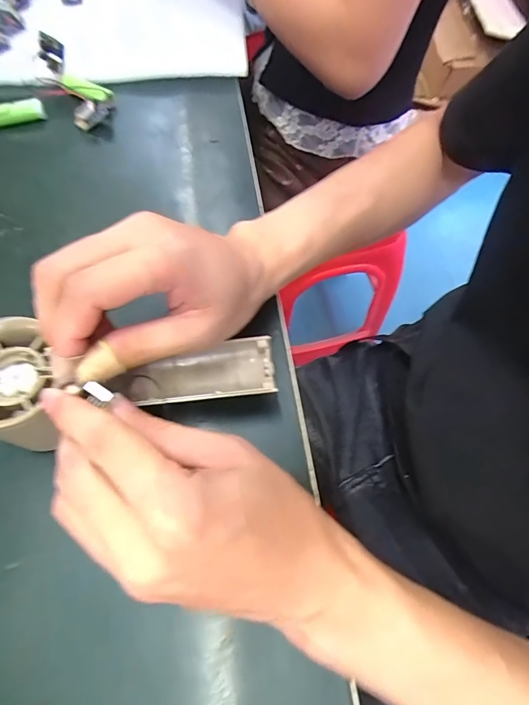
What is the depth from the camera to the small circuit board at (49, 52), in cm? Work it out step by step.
Edges: (39, 31), (61, 73)
Physical span parallel to the image plane ~ 4.1 cm
Span in pixels = sqrt((61 - 39)**2 + (73 - 31)**2) = 47 px
Focal length ~ 390 px
Distance = focal length * physical span / span in pixels = 390 * 4.1 / 47 = 34.0 cm
